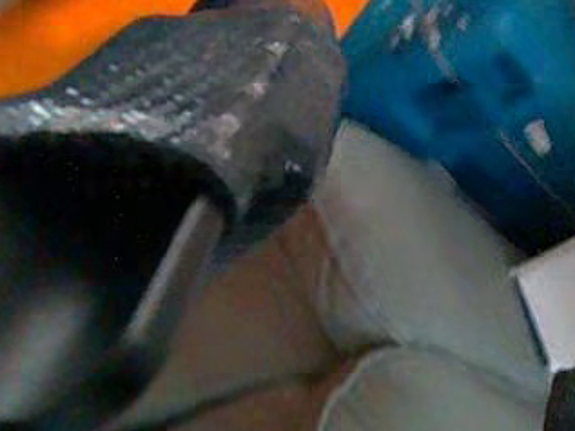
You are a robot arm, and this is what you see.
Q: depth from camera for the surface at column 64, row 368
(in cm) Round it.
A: 6
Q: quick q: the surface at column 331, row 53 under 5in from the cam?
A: yes
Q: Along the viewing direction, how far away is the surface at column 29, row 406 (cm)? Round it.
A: 6
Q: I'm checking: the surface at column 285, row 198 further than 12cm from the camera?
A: no
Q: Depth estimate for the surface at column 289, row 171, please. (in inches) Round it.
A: 3
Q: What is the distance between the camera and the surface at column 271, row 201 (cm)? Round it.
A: 7
